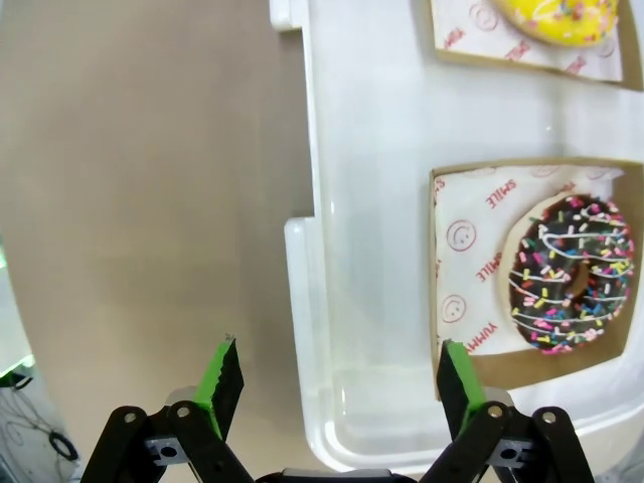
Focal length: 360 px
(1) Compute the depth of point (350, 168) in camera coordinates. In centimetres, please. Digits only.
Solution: 19.3
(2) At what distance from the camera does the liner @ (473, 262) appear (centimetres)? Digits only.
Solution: 20.3
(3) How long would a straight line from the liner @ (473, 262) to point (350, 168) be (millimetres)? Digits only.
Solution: 90
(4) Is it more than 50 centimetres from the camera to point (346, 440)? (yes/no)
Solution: no
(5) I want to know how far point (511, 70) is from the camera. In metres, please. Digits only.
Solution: 0.172
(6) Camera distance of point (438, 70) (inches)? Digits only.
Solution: 7.0
